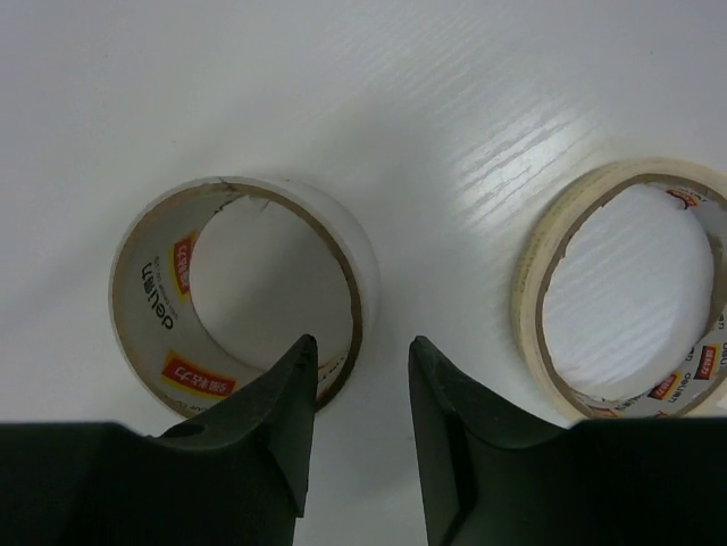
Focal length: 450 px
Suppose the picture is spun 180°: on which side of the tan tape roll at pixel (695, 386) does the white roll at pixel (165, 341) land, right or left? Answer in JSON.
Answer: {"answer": "right"}
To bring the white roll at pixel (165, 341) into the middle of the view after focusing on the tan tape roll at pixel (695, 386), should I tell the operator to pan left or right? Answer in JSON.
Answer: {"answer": "left"}
